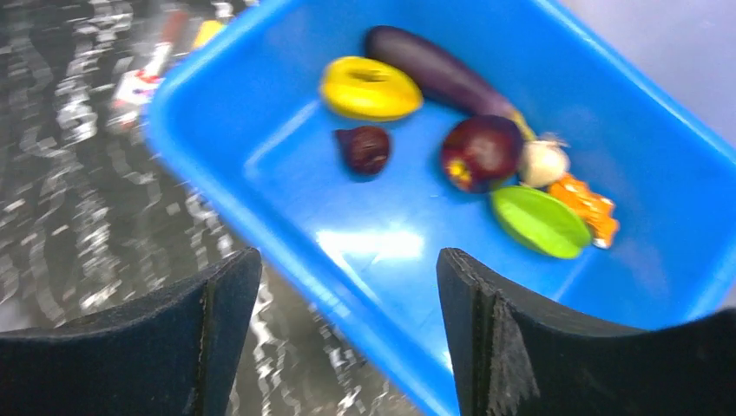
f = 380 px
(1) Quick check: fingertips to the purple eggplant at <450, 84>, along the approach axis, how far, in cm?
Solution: 23.6 centimeters
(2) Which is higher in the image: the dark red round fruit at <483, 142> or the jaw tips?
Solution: the dark red round fruit at <483, 142>
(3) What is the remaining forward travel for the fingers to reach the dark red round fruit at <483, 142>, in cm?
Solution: 17.0 centimeters
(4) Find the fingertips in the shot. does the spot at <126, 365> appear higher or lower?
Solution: lower
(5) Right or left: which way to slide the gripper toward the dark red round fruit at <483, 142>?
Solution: right
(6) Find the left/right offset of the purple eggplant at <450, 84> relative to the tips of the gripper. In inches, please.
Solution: right by 3.6 inches
